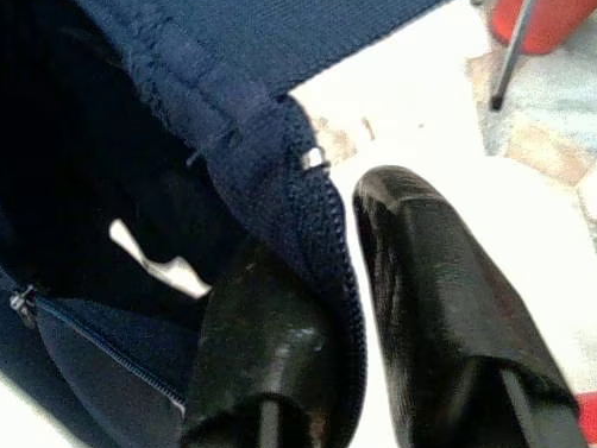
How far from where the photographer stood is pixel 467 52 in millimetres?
1057

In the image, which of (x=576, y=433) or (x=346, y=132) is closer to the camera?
(x=576, y=433)

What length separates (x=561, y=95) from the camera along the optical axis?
1024mm

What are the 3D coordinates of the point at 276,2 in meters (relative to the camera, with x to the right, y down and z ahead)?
(-0.004, -0.036, 0.077)

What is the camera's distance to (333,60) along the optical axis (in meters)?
0.072

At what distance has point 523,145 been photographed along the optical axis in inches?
37.34

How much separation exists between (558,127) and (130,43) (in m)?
1.074

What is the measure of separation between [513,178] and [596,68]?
1.343 feet

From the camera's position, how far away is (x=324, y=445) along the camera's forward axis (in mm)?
64

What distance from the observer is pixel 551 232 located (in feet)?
2.843

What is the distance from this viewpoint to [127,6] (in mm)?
81

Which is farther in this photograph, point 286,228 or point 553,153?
point 553,153

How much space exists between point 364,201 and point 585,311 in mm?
871

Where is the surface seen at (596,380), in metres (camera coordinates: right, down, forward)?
(0.464, 0.244, 0.759)

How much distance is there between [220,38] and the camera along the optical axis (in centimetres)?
7.5

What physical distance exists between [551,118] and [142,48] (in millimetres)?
1081

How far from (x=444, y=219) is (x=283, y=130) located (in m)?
0.027

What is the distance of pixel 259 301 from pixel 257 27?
43 millimetres

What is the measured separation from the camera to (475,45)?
1.069m

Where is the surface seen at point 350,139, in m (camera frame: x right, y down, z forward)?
(0.099, -0.162, 0.912)

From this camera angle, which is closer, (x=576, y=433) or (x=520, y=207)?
(x=576, y=433)
